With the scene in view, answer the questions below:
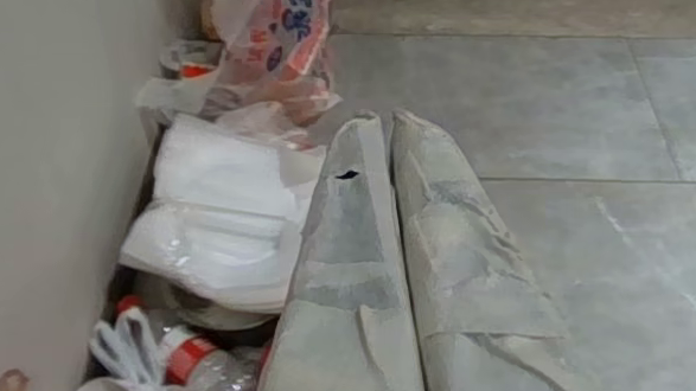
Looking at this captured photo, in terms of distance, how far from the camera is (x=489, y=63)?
134.2 cm

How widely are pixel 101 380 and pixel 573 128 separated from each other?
2.621ft

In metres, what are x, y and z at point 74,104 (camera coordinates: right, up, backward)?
(-0.294, 0.097, -0.812)

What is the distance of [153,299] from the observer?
0.93 meters

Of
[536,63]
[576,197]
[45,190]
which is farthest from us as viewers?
[536,63]

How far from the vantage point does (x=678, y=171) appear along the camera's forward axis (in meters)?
1.16

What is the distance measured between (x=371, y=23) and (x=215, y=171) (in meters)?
0.60

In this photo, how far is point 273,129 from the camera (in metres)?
1.09

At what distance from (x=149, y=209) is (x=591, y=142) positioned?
26.87 inches

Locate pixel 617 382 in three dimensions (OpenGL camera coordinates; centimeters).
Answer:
(31.2, -21.7, -91.1)

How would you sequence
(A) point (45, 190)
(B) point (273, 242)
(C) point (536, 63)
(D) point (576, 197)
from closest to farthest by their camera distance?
(A) point (45, 190) < (B) point (273, 242) < (D) point (576, 197) < (C) point (536, 63)

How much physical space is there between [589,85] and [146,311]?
2.675 ft

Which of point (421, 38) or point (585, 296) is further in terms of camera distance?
point (421, 38)

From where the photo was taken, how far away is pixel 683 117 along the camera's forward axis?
123.9 centimetres

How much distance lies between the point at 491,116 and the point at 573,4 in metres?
0.39

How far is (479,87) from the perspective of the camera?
1300mm

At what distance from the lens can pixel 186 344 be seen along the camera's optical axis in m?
0.88

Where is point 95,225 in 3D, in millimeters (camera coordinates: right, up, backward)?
(-296, -35, -889)

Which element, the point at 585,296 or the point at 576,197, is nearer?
the point at 585,296

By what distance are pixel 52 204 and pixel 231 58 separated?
16.19 inches

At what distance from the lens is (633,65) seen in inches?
52.75

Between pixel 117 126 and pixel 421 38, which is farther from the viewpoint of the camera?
pixel 421 38

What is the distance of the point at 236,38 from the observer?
3.535 feet
